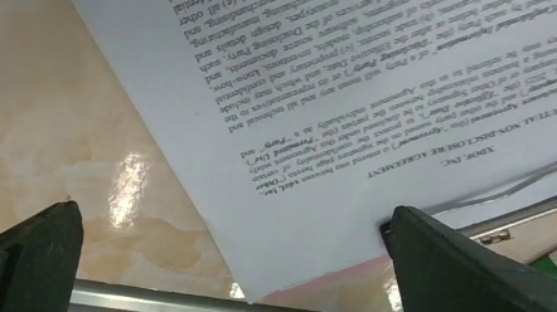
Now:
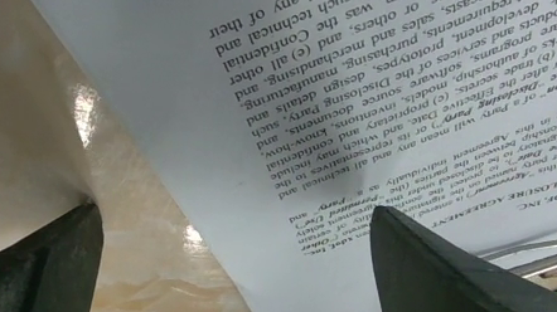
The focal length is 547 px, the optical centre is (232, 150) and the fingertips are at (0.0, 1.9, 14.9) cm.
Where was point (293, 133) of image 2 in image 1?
[232, 71]
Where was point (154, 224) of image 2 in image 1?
[136, 158]
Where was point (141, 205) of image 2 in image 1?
[126, 138]
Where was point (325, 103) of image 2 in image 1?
[254, 47]
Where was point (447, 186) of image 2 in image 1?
[372, 135]
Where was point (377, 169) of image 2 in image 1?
[307, 111]
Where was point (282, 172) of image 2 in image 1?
[229, 107]
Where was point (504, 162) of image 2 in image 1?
[418, 116]
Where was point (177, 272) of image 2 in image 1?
[158, 210]
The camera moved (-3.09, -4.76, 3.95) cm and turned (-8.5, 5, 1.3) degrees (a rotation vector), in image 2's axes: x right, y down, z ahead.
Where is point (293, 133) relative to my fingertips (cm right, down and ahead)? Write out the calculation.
In image 1: (232, 71)
Lens distortion: small
With the camera's turn undone = (232, 71) rotated by (8.5, -5, -1.3) degrees = (180, -14)
Shift in y = -14 - 133 = -147 px
Pixels from centre = -14 - 150 = -164 px
Depth = (focal length * move down - pixels from centre * move ahead) / shift = (547 * (-4.76) - (-164) * 3.95) / (-147) = (-2603.72 - (-647.8)) / (-147) = -1955.92 / (-147) = 13.3 cm
Right of the camera = (x - centre x) * depth / focal length = (293 - 232) * 13.3 / 547 = 1.5 cm
Down from the camera = (y - centre y) * depth / focal length = (133 - 150) * 13.3 / 547 = -0.4 cm
Offset = (right, down, depth) - fingertips = (1.5, -0.4, 13.3) - (0.0, 1.9, 14.9) = (1.5, -2.3, -1.6) cm
Is that point where the fingertips would close? no
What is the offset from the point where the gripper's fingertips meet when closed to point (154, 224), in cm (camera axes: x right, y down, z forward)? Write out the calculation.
In image 1: (136, 158)
Lens distortion: small
With the camera's turn undone = (136, 158) rotated by (8.5, -5, -1.3) degrees = (84, 79)
Shift in y = 79 - 224 = -145 px
Pixels from centre = 79 - 150 = -71 px
Depth = (focal length * move down - pixels from centre * move ahead) / shift = (547 * (-4.76) - (-71) * 3.95) / (-145) = (-2603.72 - (-280.45)) / (-145) = -2323.27 / (-145) = 16.0 cm
Right of the camera = (x - centre x) * depth / focal length = (154 - 232) * 16.0 / 547 = -2.3 cm
Down from the camera = (y - centre y) * depth / focal length = (224 - 150) * 16.0 / 547 = 2.2 cm
Offset = (right, down, depth) - fingertips = (-2.3, 2.2, 16.0) - (0.0, 1.9, 14.9) = (-2.3, 0.3, 1.1) cm
Is that point where the fingertips would close? maybe
